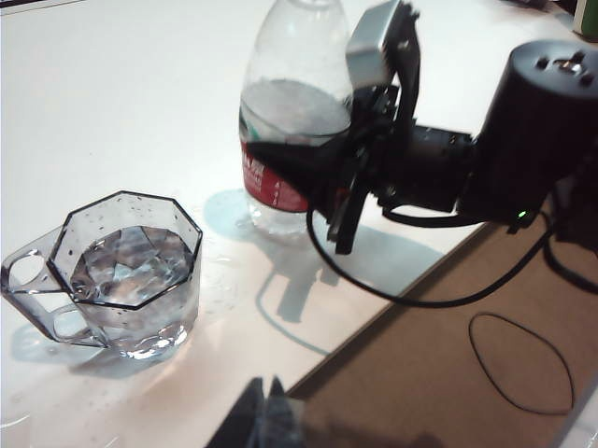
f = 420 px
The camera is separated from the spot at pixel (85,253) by 26 centimetres.
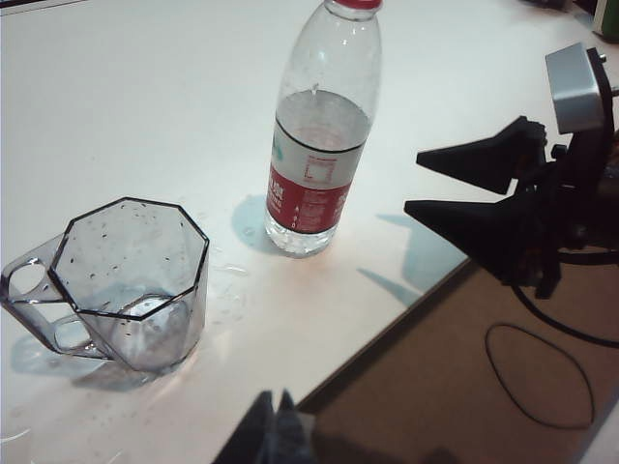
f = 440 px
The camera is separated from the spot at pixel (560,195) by 28 centimetres.
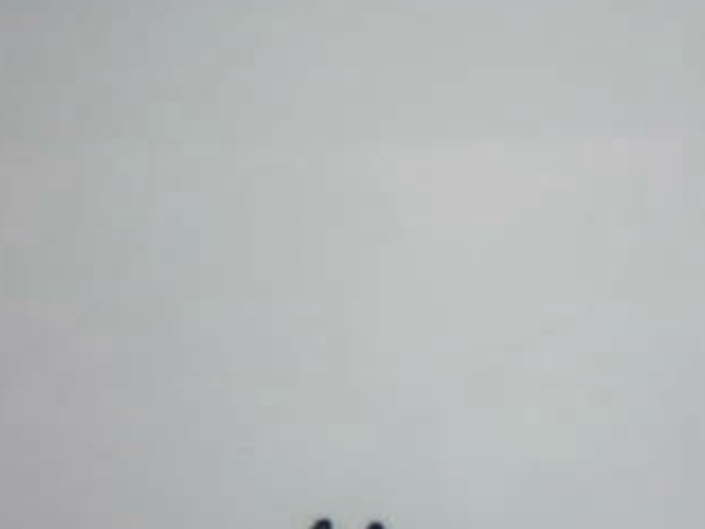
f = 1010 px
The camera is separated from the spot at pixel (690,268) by 27 centimetres.
